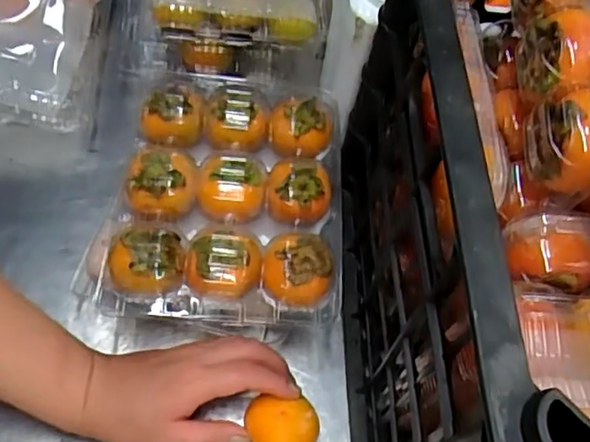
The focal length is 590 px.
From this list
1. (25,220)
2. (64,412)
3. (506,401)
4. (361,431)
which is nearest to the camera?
(506,401)

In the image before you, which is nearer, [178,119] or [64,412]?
[64,412]

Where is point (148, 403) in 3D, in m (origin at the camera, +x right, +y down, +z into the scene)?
(-0.098, 0.123, 0.404)

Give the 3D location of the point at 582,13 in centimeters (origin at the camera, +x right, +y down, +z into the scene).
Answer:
(16.3, -11.8, 32.4)

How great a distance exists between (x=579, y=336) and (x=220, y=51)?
0.444m

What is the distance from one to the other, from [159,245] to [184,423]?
124 millimetres

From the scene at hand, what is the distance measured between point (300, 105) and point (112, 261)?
204 mm

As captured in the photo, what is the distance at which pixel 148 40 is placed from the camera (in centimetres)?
59.8

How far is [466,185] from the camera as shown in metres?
0.243

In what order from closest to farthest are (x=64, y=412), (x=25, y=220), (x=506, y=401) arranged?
(x=506, y=401), (x=64, y=412), (x=25, y=220)

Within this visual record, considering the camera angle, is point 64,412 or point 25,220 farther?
point 25,220

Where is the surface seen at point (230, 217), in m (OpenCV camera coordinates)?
(-0.049, -0.003, 0.460)

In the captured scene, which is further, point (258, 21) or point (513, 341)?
point (258, 21)

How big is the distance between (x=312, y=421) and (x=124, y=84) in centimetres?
37.6

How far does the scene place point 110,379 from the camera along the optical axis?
0.413 metres

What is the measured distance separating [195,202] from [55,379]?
0.160 meters

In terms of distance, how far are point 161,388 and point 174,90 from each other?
0.234 meters

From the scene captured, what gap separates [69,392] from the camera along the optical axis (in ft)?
1.312

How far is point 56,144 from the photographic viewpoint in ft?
1.833

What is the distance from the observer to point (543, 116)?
31.0cm

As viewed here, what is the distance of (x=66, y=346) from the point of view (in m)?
0.413

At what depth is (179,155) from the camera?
466 millimetres

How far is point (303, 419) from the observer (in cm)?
42.6
